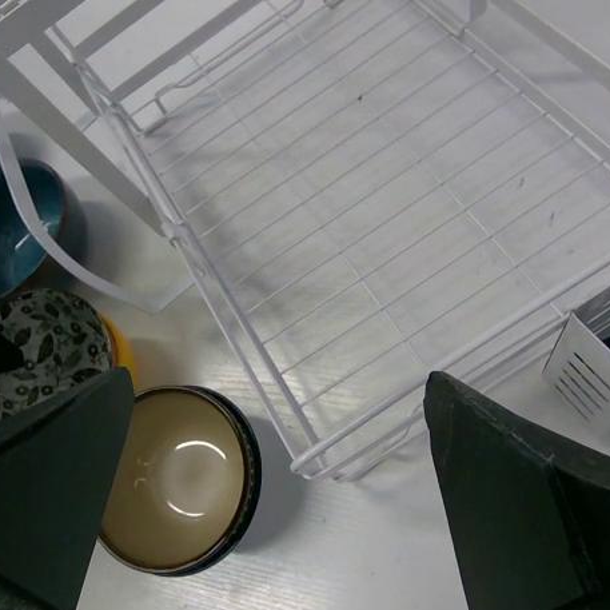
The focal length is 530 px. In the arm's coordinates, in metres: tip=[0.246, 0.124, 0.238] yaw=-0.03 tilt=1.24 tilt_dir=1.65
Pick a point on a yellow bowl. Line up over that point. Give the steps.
Yellow bowl: pixel (124, 357)
Going straight down, the gripper lands at: (396, 457)
Offset right in the image ≈ -0.186 m
Offset up in the image ≈ 0.071 m
Image right, in the arm's axes = (cos(yaw), sin(yaw)) = (cos(-0.03), sin(-0.03)) = (1.000, -0.030)
Image up, in the arm's axes = (-sin(yaw), cos(yaw)) = (0.030, 1.000)
Move = offset right × image right + offset up × image up = -0.186 × (1.000, -0.030) + 0.071 × (0.030, 1.000) = (-0.184, 0.077) m
New position = tip + move = (0.246, 0.124) + (-0.184, 0.077) = (0.062, 0.201) m
Length of the move = √((-0.184)² + 0.077²) = 0.199 m
Lined up to begin with (within 0.02 m)? 0.199 ≥ 0.02, so no
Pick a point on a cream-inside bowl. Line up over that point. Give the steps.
Cream-inside bowl: pixel (183, 497)
Going straight down, the gripper lands at: (396, 457)
Offset right in the image ≈ -0.147 m
Offset up in the image ≈ -0.026 m
Image right, in the arm's axes = (cos(yaw), sin(yaw)) = (cos(-0.03), sin(-0.03)) = (1.000, -0.030)
Image up, in the arm's axes = (-sin(yaw), cos(yaw)) = (0.030, 1.000)
Move = offset right × image right + offset up × image up = -0.147 × (1.000, -0.030) + (-0.026) × (0.030, 1.000) = (-0.148, -0.022) m
New position = tip + move = (0.246, 0.124) + (-0.148, -0.022) = (0.098, 0.102) m
Length of the move = √((-0.148)² + (-0.022)²) = 0.150 m
Lined up to begin with (within 0.02 m)? 0.150 ≥ 0.02, so no
